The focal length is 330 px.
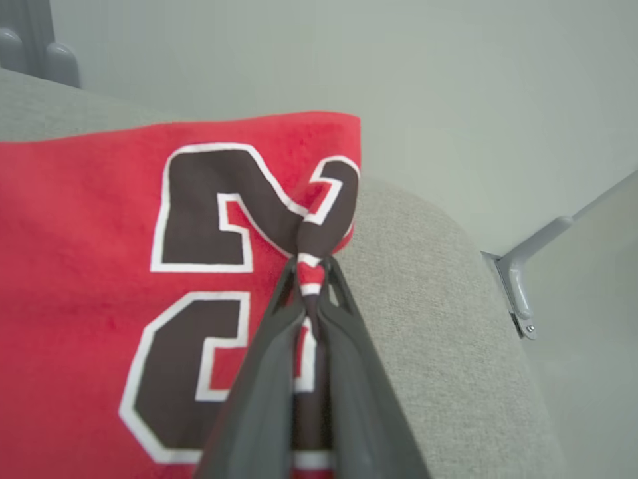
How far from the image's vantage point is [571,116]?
55.4 centimetres

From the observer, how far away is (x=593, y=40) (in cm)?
45.8

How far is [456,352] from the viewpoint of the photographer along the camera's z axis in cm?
20.6

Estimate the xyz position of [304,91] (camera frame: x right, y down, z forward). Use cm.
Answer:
(-2.3, -22.3, 49.3)

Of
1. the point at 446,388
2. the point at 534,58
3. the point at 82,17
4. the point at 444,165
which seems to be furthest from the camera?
the point at 444,165

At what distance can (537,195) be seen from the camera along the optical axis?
2.299 feet

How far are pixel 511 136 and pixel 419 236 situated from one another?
433mm

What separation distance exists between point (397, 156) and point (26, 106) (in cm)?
52.3

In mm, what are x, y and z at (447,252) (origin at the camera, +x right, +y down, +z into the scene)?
(103, 11, 272)

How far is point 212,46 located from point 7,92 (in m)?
0.303

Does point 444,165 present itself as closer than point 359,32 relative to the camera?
No

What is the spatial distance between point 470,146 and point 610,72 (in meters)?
0.212

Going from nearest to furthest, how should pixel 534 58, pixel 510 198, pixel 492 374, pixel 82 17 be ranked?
pixel 492 374 < pixel 82 17 < pixel 534 58 < pixel 510 198

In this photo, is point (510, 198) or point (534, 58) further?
point (510, 198)

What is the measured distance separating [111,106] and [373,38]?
0.357 metres

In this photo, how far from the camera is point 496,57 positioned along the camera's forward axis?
1.545 ft

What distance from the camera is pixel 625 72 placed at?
495 mm

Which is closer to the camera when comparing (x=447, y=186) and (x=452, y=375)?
(x=452, y=375)

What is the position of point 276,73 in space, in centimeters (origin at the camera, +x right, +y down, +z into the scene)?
(-6.1, -24.0, 47.0)

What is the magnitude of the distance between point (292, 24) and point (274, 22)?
0.023 meters

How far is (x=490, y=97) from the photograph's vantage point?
51.9 centimetres

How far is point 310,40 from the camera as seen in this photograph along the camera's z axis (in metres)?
0.439

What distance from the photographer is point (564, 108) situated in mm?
539
